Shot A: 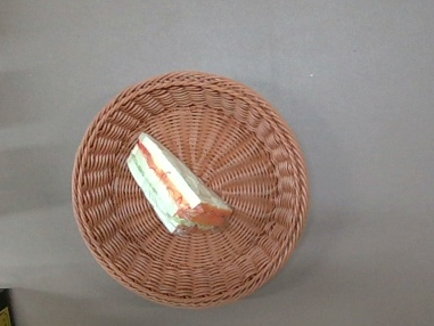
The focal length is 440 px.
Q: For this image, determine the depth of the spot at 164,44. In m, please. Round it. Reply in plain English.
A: 0.59 m or so.
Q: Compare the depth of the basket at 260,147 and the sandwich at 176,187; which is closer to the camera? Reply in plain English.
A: The sandwich is the nearer one.
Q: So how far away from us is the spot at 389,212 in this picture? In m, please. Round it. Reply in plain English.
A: 0.59 m or so.
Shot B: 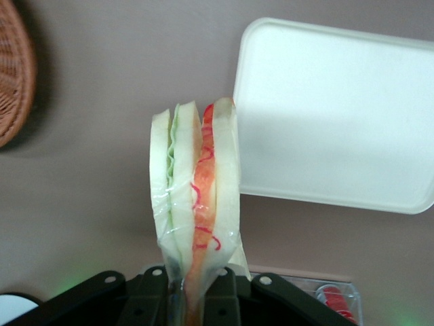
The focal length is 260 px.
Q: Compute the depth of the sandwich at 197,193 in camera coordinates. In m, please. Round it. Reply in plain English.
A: Estimated at 0.13 m.
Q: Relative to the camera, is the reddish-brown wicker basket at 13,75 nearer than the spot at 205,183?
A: no
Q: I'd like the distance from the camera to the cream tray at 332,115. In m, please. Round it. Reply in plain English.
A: Close to 0.41 m.
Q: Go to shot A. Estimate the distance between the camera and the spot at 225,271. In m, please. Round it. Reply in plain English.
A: Close to 0.58 m.
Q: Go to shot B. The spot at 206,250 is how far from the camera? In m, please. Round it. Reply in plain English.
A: 0.12 m from the camera.
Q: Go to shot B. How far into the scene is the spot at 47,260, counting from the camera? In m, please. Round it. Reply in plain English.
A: It's 0.52 m away.
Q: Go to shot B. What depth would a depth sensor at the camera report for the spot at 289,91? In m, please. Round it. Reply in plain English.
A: About 0.39 m from the camera.
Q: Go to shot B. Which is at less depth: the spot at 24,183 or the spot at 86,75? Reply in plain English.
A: The spot at 86,75 is closer.
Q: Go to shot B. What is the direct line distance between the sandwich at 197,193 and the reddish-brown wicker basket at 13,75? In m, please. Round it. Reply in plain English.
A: Roughly 0.40 m.
